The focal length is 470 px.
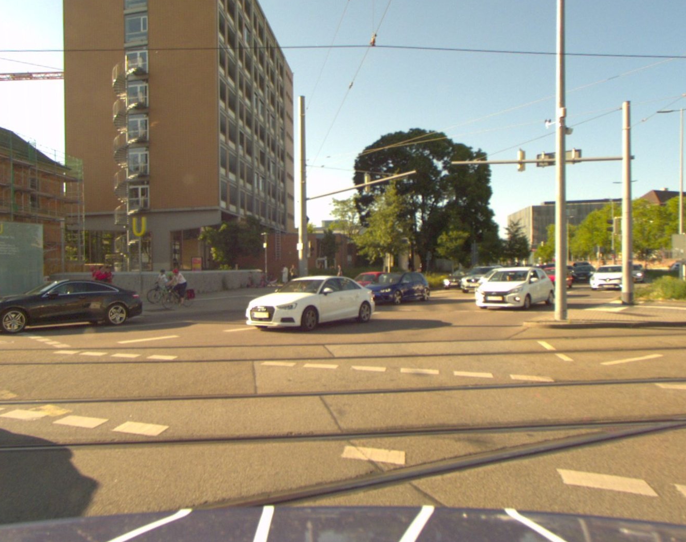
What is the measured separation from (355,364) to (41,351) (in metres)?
6.38

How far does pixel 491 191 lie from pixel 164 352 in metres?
56.3

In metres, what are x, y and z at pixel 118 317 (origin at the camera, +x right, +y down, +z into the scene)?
(-6.88, 1.41, 13.37)

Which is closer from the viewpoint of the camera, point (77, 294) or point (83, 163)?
point (77, 294)

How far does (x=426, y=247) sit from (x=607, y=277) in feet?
111

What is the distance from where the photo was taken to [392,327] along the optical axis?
1441 centimetres

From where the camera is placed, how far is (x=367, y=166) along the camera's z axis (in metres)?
68.1

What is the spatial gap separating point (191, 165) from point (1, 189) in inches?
735

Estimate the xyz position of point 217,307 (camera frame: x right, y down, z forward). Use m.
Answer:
(-5.96, 1.71, 21.13)

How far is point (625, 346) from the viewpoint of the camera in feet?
35.5

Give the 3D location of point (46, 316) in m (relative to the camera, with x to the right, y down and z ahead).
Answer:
(-8.08, 1.25, 11.64)

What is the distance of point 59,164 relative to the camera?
3789 centimetres

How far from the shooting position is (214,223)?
47077 mm

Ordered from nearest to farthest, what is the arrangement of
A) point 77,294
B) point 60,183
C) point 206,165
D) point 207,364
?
point 207,364 < point 77,294 < point 60,183 < point 206,165

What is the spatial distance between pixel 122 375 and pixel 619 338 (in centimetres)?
1066

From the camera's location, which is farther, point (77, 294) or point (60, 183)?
point (60, 183)

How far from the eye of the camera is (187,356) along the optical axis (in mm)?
8563

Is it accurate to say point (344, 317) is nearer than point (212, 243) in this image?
Yes

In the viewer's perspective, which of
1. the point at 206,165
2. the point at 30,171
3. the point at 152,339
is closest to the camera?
the point at 152,339

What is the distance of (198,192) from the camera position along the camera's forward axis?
46.8 meters

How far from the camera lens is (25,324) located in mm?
11168

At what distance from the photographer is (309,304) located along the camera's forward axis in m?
12.2

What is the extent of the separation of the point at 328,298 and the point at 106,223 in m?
44.1
